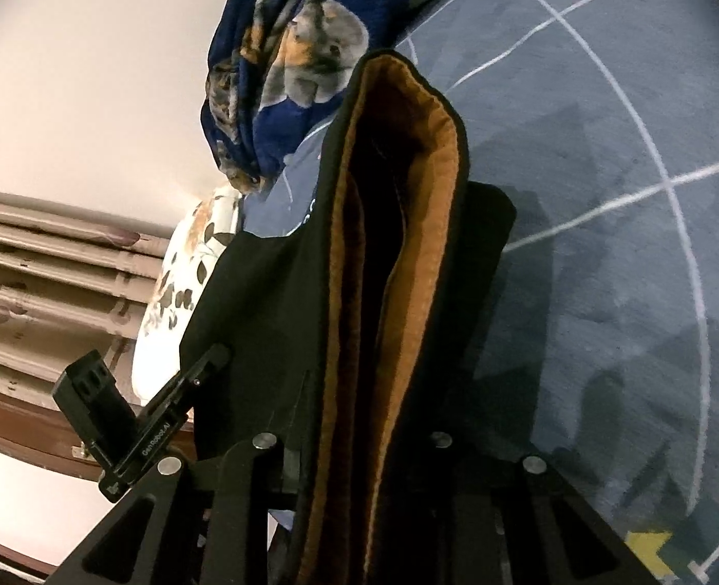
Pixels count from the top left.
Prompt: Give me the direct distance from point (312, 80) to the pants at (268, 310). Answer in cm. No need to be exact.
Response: about 25 cm

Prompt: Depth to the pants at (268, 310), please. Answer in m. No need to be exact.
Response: about 0.25 m

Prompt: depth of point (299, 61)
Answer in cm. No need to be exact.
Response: about 27 cm

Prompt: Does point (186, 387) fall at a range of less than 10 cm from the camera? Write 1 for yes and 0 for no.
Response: 0

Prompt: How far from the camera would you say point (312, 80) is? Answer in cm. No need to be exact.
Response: about 29 cm

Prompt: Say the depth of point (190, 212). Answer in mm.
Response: about 856 mm

